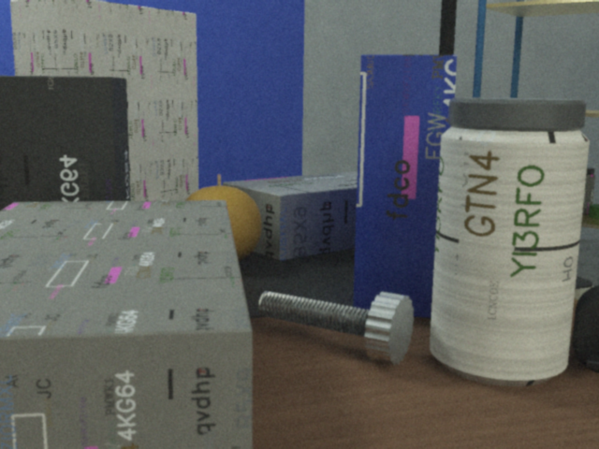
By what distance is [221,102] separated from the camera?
1.009 m

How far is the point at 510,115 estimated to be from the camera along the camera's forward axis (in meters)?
0.323

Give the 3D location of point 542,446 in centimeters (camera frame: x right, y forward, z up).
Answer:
(10.4, 29.2, -9.5)

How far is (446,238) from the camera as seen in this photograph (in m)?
0.354

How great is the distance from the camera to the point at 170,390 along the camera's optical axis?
0.211 metres

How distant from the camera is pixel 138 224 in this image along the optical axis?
36.6 centimetres

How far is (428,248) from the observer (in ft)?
1.436

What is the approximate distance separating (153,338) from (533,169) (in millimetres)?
203

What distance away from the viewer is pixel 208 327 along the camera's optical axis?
211 mm

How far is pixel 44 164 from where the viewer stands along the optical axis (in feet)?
1.532

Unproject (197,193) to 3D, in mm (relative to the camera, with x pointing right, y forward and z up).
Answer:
(-84, 556, 26)

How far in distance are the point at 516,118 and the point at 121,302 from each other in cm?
20.1

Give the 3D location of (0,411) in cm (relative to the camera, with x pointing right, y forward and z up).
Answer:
(-9.1, 20.5, -5.7)

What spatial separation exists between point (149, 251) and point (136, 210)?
108mm

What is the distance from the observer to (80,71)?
576mm

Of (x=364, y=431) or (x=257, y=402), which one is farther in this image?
(x=257, y=402)

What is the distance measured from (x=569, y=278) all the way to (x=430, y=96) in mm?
141

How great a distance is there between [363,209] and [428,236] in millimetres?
45

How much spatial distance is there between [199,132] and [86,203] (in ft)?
1.937
